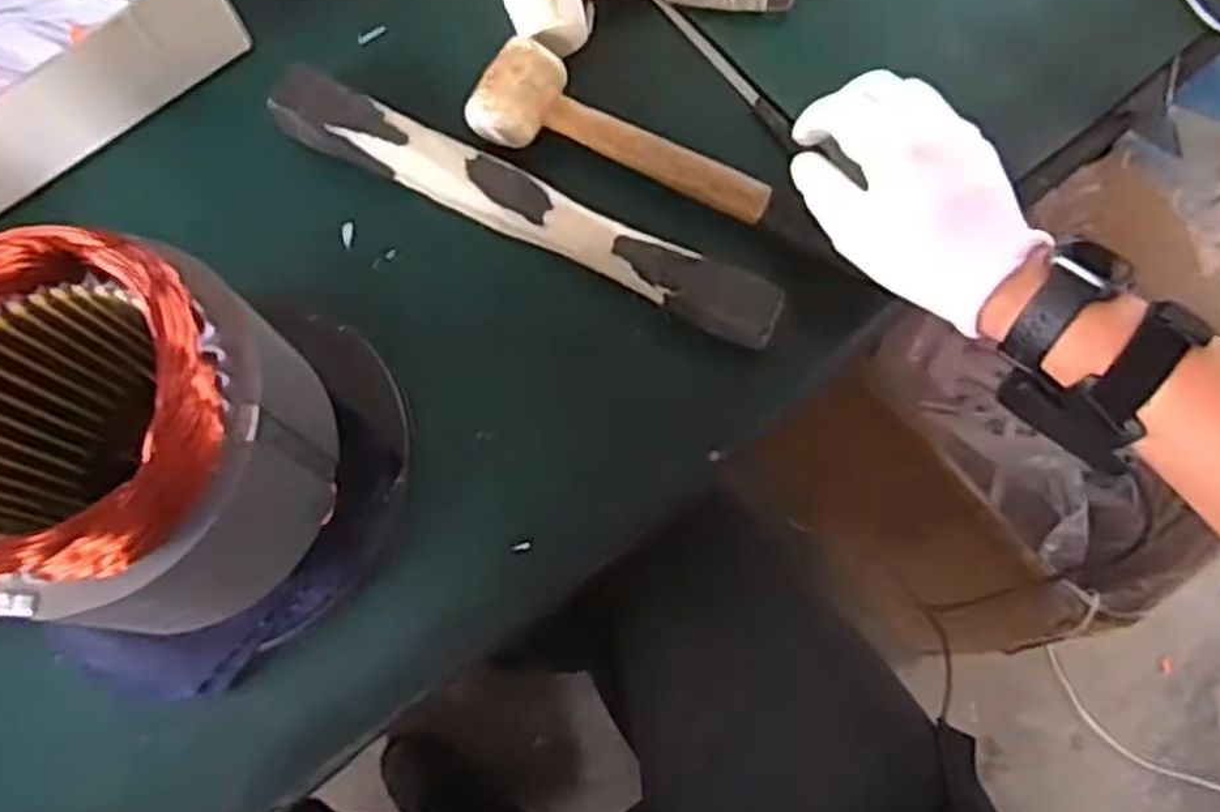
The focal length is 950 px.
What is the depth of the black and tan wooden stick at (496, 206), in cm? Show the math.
Endpoints: (272, 90), (778, 326)
Actual size ≈ 31.9 cm
Size in pixels = √((778 - 272)² + (326 - 90)²) = 558 px
Distance from the camera = focal length × actual size / size in pixels = 950 × 31.9 / 558 = 54.3 cm
